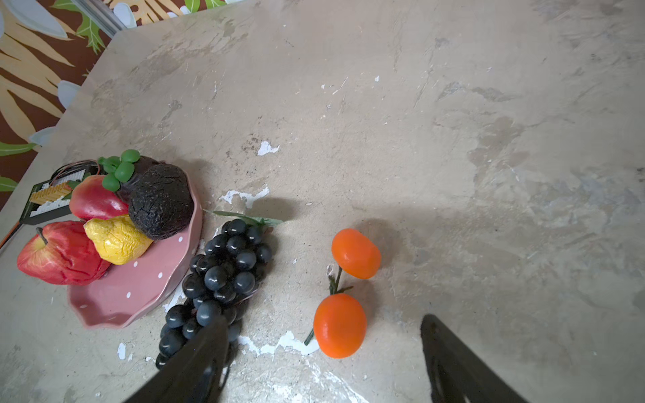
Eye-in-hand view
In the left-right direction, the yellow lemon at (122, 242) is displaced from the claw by 8.6 in to the left.
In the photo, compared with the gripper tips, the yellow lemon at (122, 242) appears higher.
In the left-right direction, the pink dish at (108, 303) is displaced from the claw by 10.2 in to the left.
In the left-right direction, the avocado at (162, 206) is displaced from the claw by 6.7 in to the left.
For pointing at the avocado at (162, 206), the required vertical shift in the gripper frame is down.
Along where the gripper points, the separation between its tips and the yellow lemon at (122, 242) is 5.4 in.
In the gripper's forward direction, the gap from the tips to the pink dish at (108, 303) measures 5.1 in.
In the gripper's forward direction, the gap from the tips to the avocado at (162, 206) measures 5.8 in.
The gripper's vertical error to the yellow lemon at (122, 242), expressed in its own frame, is 2.4 in down.
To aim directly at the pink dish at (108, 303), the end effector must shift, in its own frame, down.
